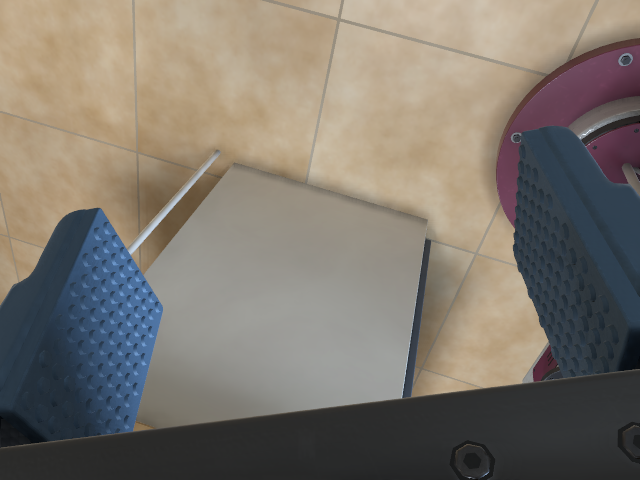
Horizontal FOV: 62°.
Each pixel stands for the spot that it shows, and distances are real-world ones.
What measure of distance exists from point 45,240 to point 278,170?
0.953 metres

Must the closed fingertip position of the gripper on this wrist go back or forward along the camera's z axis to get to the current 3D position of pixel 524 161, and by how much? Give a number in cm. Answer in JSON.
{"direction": "back", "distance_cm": 1.8}

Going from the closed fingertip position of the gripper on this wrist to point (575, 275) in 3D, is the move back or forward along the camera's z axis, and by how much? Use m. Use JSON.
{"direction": "back", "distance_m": 0.040}

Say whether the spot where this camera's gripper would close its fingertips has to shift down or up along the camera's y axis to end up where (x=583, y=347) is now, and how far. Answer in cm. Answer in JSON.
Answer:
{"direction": "down", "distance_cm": 2.1}

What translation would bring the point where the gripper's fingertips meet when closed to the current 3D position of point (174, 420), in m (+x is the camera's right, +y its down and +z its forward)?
(-0.232, 0.291, 0.723)

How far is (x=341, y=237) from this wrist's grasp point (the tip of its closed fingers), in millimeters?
1186

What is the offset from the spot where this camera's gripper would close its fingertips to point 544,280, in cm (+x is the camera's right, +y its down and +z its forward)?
(4.7, 1.1, -2.1)

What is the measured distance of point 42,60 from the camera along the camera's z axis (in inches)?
57.47

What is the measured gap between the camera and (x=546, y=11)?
110.4 centimetres

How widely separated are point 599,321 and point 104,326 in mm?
97

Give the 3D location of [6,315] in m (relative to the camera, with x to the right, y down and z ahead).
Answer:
(-0.060, 0.014, 0.102)

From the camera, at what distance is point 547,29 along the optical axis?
1.123 meters

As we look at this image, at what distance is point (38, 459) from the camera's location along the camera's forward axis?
0.230ft

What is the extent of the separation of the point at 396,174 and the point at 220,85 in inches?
20.06

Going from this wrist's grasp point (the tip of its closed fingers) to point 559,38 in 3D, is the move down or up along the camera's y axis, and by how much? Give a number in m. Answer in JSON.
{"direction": "up", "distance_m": 0.423}

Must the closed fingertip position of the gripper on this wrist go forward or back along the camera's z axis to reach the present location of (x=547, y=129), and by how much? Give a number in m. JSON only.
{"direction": "back", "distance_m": 0.021}

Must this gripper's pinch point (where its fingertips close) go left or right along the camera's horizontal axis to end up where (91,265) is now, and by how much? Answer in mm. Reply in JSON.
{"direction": "left", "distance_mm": 49}

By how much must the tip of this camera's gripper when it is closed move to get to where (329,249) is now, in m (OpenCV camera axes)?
(0.023, 0.025, 1.139)

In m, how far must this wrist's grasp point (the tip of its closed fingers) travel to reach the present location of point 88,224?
0.053

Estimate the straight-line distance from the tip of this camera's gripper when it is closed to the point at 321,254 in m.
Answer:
1.119
